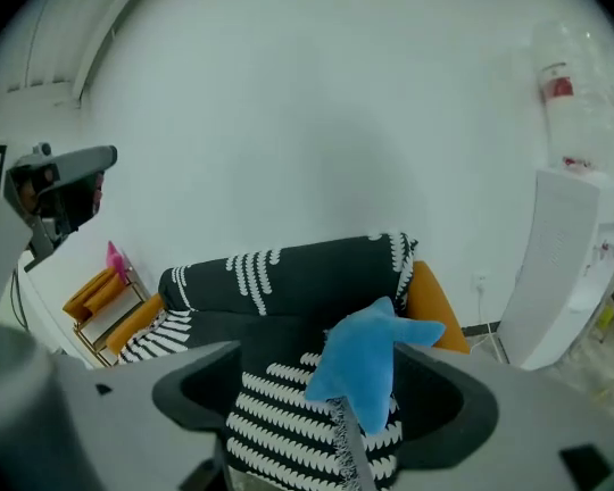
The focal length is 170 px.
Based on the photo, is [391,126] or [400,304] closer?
[391,126]

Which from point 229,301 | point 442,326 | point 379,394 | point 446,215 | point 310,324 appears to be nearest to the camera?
point 379,394

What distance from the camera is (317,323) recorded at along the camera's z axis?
2.010 feet

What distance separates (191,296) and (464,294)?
143.4 centimetres

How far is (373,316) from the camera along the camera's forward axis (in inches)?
13.97

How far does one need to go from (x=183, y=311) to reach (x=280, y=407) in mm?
993

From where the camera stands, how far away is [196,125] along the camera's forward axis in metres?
0.571

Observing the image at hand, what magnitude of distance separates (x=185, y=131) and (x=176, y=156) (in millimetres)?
131

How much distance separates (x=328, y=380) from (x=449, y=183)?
25.22 inches

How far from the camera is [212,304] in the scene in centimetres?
86.4

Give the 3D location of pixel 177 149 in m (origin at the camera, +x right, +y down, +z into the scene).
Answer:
(-0.591, -0.450, 0.641)

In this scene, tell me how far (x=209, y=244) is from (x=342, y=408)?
0.874 m

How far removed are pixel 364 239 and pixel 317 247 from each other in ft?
0.554

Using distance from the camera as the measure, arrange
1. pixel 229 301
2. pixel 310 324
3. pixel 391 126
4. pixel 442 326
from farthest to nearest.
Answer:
pixel 229 301 > pixel 310 324 > pixel 391 126 > pixel 442 326

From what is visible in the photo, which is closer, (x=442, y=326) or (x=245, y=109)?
(x=442, y=326)

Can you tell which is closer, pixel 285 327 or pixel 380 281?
pixel 380 281

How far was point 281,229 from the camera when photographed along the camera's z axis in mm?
666

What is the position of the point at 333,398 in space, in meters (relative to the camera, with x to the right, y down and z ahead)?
(0.061, 0.365, 0.317)

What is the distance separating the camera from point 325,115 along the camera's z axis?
0.453m

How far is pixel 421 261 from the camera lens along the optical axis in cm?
53.4

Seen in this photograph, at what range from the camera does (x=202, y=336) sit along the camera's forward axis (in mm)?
695

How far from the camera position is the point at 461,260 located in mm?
495

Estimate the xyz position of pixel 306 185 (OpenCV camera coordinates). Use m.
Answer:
(-0.003, -0.201, 0.567)
